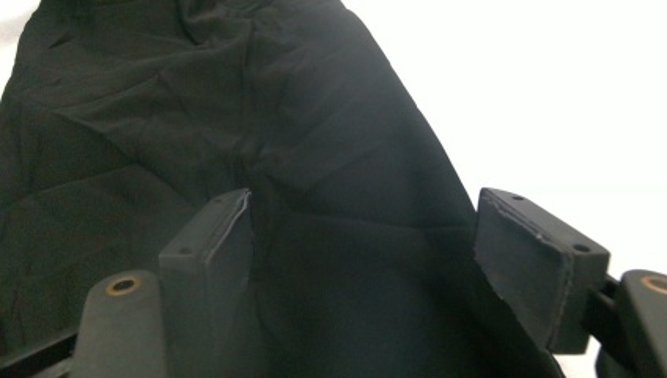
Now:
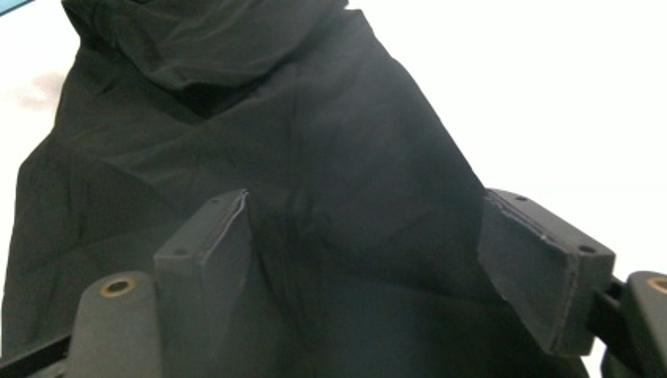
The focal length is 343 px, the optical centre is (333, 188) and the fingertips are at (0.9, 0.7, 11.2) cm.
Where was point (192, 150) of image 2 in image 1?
[144, 100]
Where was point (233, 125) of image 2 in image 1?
[186, 76]
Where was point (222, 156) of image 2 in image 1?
[175, 105]
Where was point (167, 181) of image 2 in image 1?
[119, 130]
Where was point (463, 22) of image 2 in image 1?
out of view
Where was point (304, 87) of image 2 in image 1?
[258, 41]
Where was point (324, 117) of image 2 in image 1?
[278, 67]
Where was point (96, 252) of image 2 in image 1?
[48, 199]
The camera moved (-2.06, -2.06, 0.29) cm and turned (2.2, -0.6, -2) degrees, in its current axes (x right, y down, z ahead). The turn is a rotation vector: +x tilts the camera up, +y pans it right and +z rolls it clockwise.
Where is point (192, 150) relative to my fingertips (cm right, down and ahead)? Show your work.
In image 1: (144, 100)
Lens distortion: small
Corrected for the turn = (144, 100) rotated by (-2.2, 0.6, 2) degrees = (153, 108)
Parallax in y = 108 - 150 = -42 px
Pixels from centre = 108 - 188 = -80 px
Depth = (focal length * move down - pixels from centre * move ahead) / parallax = (343 * (-2.06) - (-80) * 0.29) / (-42) = (-706.58 - (-23.2)) / (-42) = -683.38 / (-42) = 16.3 cm
Right of the camera = (x - centre x) * depth / focal length = (192 - 333) * 16.3 / 343 = -6.7 cm
Down from the camera = (y - centre y) * depth / focal length = (150 - 188) * 16.3 / 343 = -1.8 cm
Offset = (right, down, depth) - fingertips = (-6.7, -1.8, 16.3) - (0.9, 0.7, 11.2) = (-7.6, -2.5, 5.1) cm
Between the fingers? no
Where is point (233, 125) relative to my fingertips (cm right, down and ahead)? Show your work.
In image 1: (186, 76)
Lens distortion: small
Corrected for the turn = (186, 76) rotated by (-2.2, 0.6, 2) degrees = (196, 86)
Parallax in y = 86 - 125 = -39 px
Pixels from centre = 86 - 188 = -102 px
Depth = (focal length * move down - pixels from centre * move ahead) / parallax = (343 * (-2.06) - (-102) * 0.29) / (-39) = (-706.58 - (-29.58)) / (-39) = -677 / (-39) = 17.4 cm
Right of the camera = (x - centre x) * depth / focal length = (233 - 333) * 17.4 / 343 = -5.1 cm
Down from the camera = (y - centre y) * depth / focal length = (125 - 188) * 17.4 / 343 = -3.2 cm
Offset = (right, down, depth) - fingertips = (-5.1, -3.2, 17.4) - (0.9, 0.7, 11.2) = (-6.0, -3.9, 6.2) cm
Between the fingers? no
